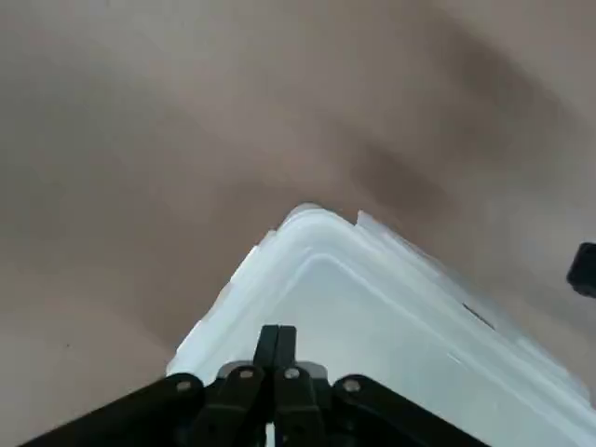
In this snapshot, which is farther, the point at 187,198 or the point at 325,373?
the point at 187,198

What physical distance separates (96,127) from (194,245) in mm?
115

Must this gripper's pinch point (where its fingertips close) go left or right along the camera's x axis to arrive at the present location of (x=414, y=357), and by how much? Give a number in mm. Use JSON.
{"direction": "right", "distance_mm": 60}

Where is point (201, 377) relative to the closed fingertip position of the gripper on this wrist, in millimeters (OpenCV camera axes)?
(-39, 22, 19)

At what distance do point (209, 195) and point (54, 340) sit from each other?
18.4cm

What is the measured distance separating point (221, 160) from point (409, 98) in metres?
0.150

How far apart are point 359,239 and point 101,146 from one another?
218mm

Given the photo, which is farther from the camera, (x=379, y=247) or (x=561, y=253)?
(x=561, y=253)

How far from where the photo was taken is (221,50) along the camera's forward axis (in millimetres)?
263

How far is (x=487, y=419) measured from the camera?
16.9 cm

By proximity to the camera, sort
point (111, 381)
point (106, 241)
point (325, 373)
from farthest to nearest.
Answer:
point (111, 381), point (106, 241), point (325, 373)

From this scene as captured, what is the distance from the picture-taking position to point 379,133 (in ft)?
0.905

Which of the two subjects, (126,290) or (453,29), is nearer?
(453,29)

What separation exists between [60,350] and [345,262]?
0.926 feet

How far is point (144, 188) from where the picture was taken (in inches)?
11.06

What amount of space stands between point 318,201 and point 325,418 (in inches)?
7.93

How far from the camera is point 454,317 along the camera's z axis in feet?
0.580

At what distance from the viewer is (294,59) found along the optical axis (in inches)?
10.43

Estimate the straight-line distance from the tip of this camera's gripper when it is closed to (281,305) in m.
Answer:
0.017

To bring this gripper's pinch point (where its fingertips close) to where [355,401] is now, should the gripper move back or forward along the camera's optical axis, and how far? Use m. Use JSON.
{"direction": "back", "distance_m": 0.060}

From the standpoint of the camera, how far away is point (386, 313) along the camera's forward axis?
0.159m

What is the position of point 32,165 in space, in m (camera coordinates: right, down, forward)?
(-0.206, -0.049, 0.276)

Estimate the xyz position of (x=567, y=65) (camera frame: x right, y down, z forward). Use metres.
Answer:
(0.201, -0.122, 0.268)

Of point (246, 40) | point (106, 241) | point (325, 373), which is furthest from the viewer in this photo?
point (106, 241)

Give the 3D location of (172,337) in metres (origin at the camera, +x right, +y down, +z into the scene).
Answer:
(-0.107, 0.092, 0.304)

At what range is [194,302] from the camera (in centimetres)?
29.8

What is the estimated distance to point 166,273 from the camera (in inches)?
11.56
